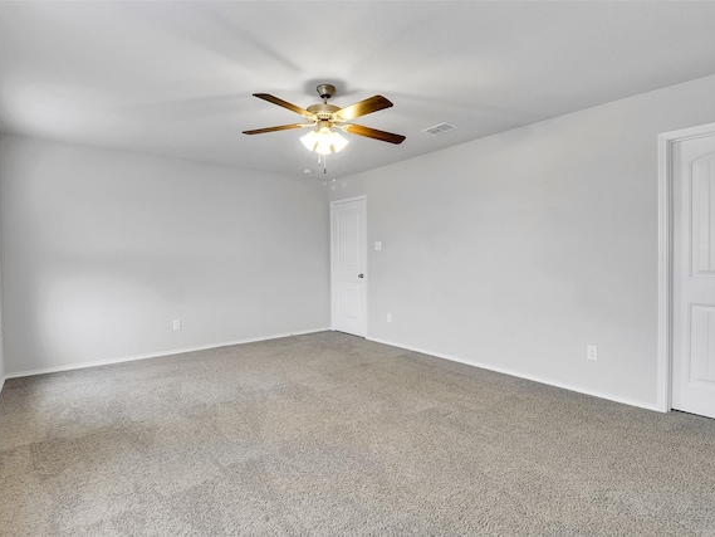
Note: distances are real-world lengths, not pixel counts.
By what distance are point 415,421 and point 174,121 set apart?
3116mm

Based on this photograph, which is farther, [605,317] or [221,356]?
[221,356]

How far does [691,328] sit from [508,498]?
2030mm

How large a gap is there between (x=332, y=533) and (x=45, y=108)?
3.64m

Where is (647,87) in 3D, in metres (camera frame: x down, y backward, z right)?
(-1.28, -2.89, 2.05)

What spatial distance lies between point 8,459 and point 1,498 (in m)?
0.47

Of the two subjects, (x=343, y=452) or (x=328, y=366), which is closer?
(x=343, y=452)

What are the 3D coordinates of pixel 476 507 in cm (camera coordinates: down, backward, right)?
(109, -186, 54)

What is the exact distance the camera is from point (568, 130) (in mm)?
3430

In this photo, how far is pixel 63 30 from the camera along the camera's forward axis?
212cm

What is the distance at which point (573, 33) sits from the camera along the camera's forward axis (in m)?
2.20

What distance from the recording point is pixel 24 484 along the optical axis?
206 cm

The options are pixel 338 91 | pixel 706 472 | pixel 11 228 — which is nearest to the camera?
pixel 706 472

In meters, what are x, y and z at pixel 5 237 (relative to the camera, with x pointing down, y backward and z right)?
(-0.30, -3.86, -3.33)

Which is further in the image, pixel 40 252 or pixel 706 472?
pixel 40 252

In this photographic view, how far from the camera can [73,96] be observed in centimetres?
295

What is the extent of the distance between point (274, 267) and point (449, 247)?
246 centimetres

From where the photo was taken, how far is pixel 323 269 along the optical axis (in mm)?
6132

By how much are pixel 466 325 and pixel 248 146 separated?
297cm

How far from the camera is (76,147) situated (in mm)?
4176

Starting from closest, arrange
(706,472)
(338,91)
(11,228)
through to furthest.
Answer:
1. (706,472)
2. (338,91)
3. (11,228)

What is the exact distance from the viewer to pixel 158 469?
221 cm

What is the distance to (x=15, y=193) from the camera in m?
3.90
